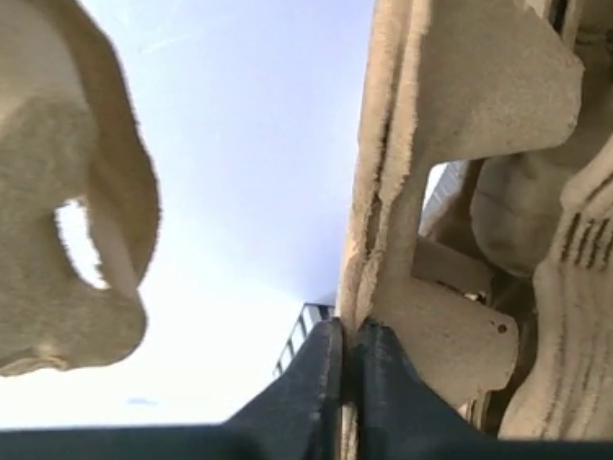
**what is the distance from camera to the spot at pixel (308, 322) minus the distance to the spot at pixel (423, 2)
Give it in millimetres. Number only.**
382

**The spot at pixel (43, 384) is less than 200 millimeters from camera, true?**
no

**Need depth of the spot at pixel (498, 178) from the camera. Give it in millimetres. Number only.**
167

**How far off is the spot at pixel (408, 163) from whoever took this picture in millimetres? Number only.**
125

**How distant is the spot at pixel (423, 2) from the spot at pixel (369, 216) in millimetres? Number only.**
43

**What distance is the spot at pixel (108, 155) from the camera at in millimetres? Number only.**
154

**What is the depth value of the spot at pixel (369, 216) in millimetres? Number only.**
133

